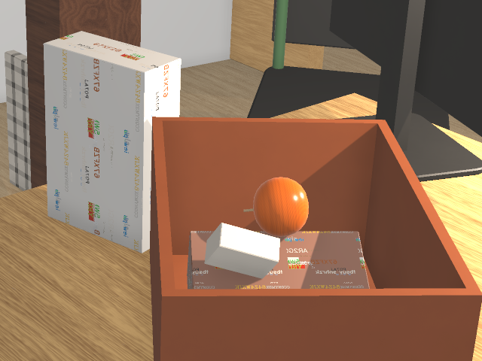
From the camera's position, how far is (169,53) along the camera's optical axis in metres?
4.000

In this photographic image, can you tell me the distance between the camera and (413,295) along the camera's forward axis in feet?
2.933

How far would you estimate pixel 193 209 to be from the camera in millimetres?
1256

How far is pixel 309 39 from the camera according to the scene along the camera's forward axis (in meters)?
2.679

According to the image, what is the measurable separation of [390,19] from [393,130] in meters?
0.155

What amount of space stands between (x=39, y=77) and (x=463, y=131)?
149.3 cm

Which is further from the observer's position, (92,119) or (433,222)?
(92,119)

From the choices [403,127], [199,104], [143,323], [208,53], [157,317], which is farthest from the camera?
[208,53]

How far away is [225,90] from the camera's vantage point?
12.704 feet

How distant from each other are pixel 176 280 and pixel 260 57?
288.2 cm

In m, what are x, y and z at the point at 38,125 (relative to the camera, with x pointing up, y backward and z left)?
(0.142, -2.881, 0.525)

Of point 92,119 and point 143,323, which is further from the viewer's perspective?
point 92,119

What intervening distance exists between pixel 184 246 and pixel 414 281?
1.017 feet

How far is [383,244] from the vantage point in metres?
1.198

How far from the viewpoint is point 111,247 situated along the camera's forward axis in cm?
129.3

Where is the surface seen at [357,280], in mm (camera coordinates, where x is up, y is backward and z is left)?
(-100, -1101, -116)

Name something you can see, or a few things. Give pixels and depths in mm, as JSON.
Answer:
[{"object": "monitor", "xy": [425, 65], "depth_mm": 1504}]

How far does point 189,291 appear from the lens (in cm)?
88.1
